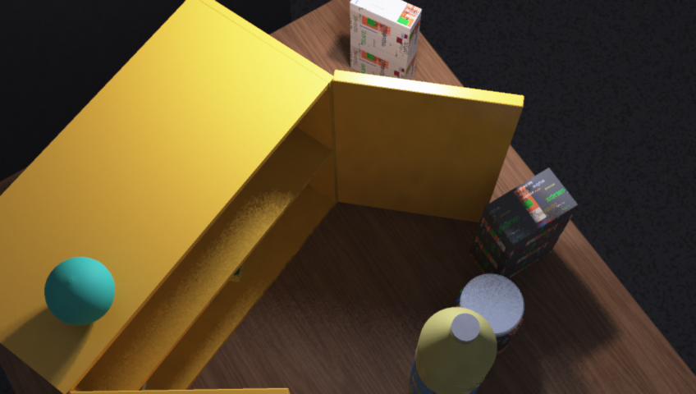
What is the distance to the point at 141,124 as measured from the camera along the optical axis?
1.013 metres

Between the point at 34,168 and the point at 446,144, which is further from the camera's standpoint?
the point at 446,144

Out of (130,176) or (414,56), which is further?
(414,56)

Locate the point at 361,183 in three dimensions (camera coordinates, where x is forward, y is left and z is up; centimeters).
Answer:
(128.4, -1.9, 1.9)

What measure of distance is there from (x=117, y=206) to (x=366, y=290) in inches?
17.58

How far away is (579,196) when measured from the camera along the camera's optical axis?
7.562 feet

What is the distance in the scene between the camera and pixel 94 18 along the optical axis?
1.761 metres

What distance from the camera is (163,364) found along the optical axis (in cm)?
126.1

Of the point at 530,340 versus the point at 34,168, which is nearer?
the point at 34,168

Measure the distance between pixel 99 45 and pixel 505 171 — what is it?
0.900 metres

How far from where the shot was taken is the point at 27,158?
2007 millimetres

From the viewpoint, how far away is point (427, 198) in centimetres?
129.4

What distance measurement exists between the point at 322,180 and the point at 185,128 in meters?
0.338

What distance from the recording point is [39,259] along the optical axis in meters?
0.953

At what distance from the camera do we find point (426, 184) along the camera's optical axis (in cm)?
125.1

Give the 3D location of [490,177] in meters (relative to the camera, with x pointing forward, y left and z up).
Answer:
(1.200, -0.185, 0.025)

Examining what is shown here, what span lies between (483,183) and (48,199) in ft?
1.814
